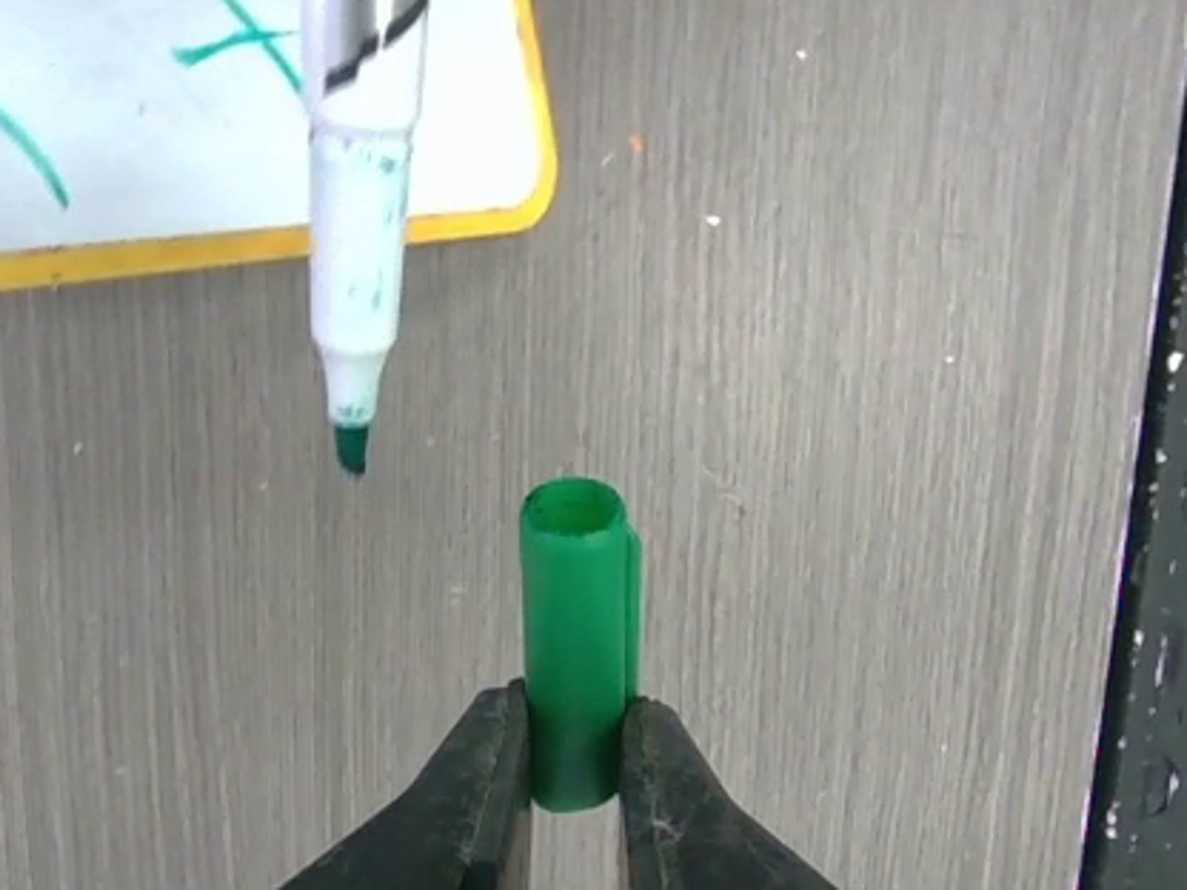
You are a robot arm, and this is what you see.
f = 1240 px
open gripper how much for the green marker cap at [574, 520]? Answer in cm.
Just about 1.2 cm.
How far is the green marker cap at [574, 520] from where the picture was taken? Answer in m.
Estimated at 0.124 m.
